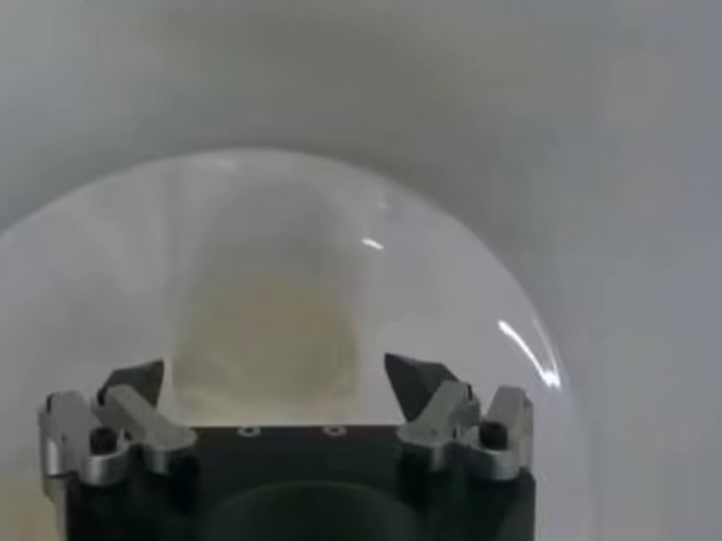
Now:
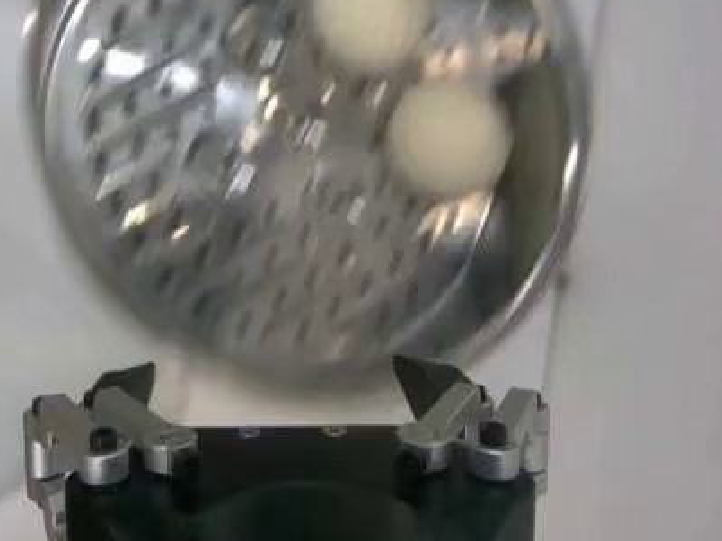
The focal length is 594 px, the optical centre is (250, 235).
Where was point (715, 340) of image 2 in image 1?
out of view
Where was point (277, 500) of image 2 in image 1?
on the gripper
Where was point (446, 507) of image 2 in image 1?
on the gripper
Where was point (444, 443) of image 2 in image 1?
on the gripper
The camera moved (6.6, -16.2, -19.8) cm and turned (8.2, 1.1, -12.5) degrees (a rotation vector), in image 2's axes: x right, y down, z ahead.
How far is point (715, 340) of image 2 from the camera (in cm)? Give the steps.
Same point in image 1: out of view, so can't triangulate
Estimated depth ≈ 58.8 cm
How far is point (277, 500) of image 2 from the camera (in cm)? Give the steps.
Same point in image 1: it moves with the camera, so can't triangulate
Estimated depth ≈ 13.6 cm
